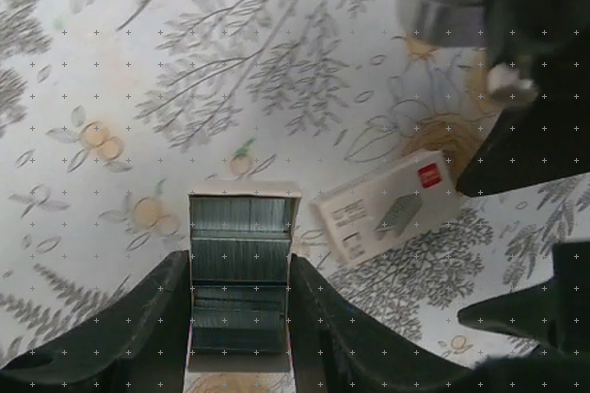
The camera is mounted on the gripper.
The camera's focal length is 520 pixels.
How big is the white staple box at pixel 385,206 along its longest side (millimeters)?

58 mm

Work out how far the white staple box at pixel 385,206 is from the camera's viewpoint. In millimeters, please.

206 mm

